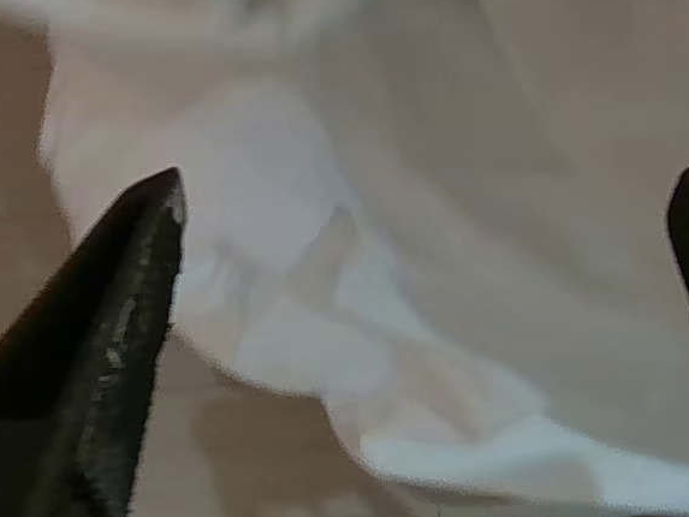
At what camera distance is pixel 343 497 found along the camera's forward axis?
0.71m

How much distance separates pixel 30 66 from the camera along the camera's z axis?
90.1 cm

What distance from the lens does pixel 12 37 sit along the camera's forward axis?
36.11 inches

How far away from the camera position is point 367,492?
2.340ft
